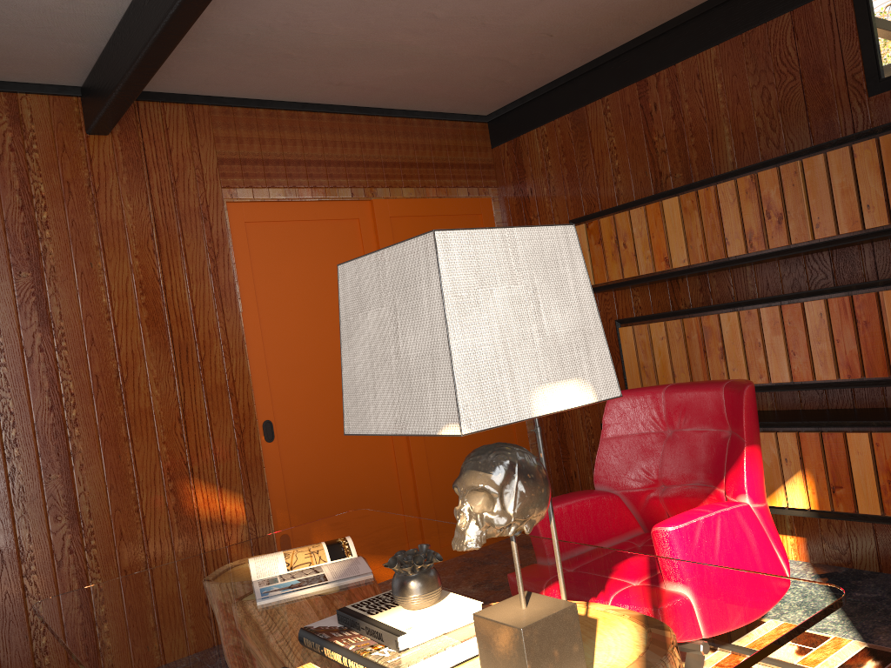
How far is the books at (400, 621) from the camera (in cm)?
155.0
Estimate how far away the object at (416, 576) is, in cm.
155.2
